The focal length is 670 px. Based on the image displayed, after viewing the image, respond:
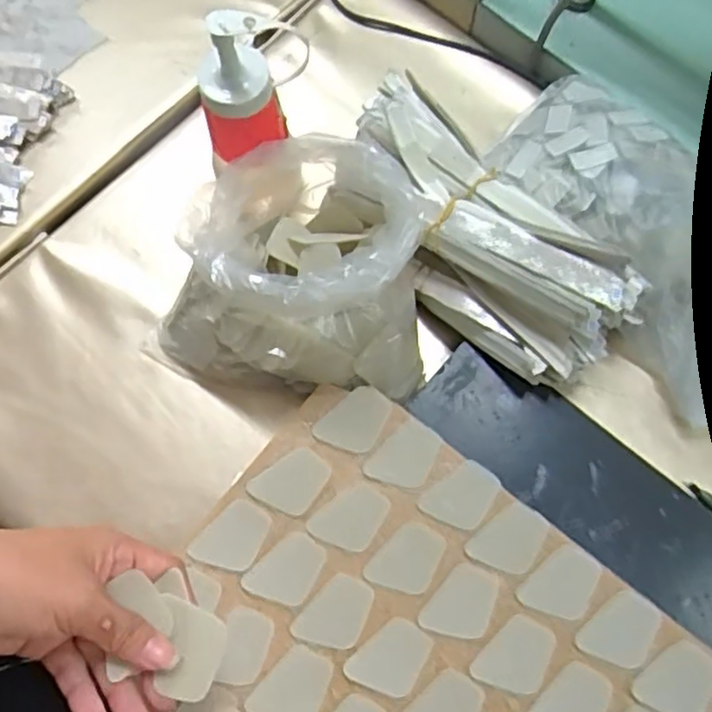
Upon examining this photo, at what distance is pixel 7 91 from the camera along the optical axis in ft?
1.736

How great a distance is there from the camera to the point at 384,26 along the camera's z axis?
1.863ft

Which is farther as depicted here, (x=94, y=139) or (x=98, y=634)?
(x=94, y=139)

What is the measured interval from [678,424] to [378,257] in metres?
0.252

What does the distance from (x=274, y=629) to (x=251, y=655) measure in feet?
0.063

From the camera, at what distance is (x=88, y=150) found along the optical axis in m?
0.540

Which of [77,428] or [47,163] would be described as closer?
[77,428]

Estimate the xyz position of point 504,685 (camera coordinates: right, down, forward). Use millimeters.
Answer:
(88, 195, 395)

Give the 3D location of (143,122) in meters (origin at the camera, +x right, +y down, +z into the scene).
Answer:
(-0.175, -0.192, 0.550)

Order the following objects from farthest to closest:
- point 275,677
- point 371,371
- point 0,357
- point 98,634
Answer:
1. point 0,357
2. point 371,371
3. point 275,677
4. point 98,634

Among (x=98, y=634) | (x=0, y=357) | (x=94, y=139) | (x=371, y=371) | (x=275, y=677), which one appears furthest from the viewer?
(x=94, y=139)

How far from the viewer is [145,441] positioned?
0.470 metres

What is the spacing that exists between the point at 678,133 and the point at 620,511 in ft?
0.887

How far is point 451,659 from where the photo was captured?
1.317 ft

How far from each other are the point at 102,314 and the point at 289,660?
27.8cm

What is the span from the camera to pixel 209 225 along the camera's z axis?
1.462 ft

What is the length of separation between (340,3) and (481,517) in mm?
446

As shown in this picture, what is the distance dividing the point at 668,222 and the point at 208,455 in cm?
34.4

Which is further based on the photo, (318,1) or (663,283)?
(318,1)

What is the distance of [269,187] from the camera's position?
0.463 m

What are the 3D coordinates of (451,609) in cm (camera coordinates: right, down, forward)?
(5.9, 15.6, 41.0)

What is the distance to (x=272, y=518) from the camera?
0.428m

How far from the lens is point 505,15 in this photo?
0.548 meters
